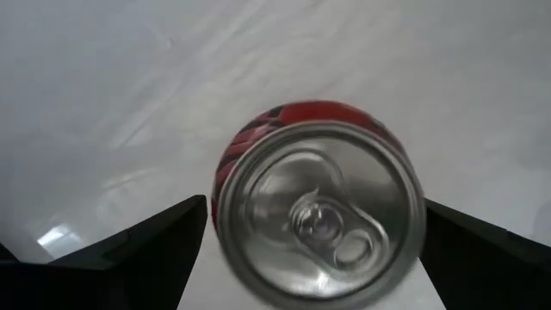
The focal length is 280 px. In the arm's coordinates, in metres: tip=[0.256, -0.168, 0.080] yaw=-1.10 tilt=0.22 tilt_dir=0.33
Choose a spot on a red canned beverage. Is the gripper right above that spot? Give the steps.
Red canned beverage: at (318, 211)
Spot straight below the gripper: (303, 206)
Error right in the picture ≈ 0.001 m
Error up in the picture ≈ 0.008 m
Picture right, in the arm's axes = (cos(yaw), sin(yaw)) = (cos(-1.10), sin(-1.10)) = (0.454, -0.891)
Picture up, in the arm's axes = (-sin(yaw), cos(yaw)) = (0.891, 0.454)
Move = error right × picture right + error up × picture up = 0.001 × (0.454, -0.891) + 0.008 × (0.891, 0.454) = (0.008, 0.003) m
Target = tip + move = (0.256, -0.168) + (0.008, 0.003) = (0.264, -0.165) m
Length of the move = √(0.008² + 0.003²) = 0.009 m
Lined up (within 0.02 m)? 0.009 < 0.02, so yes
